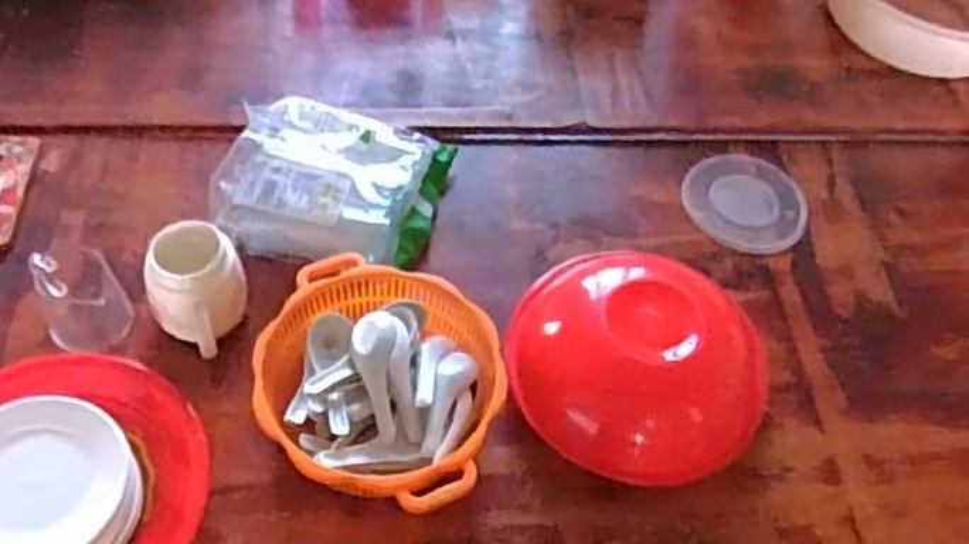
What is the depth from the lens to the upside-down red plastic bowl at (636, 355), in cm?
85.2
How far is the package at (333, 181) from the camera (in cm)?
95.9
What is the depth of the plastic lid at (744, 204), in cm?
104.5
